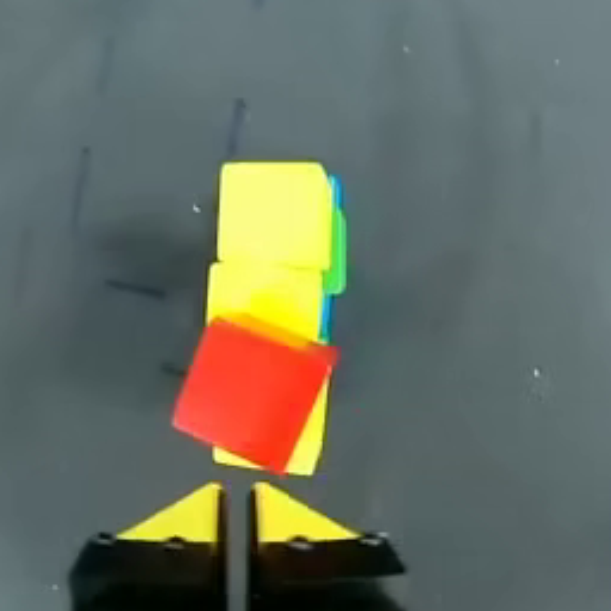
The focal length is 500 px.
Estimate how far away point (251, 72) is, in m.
0.236
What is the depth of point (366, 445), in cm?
22.3
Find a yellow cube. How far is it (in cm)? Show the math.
Location: (273, 204)
Edge pixels: (221, 212), (330, 217)
Span in pixels = sqrt((330 - 221)**2 + (217 - 212)**2) = 109 px
Physical span ~ 3.2 cm
Depth = focal length * physical span / span in pixels = 500 * 3.2 / 109 = 14.7 cm
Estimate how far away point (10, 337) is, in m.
0.277
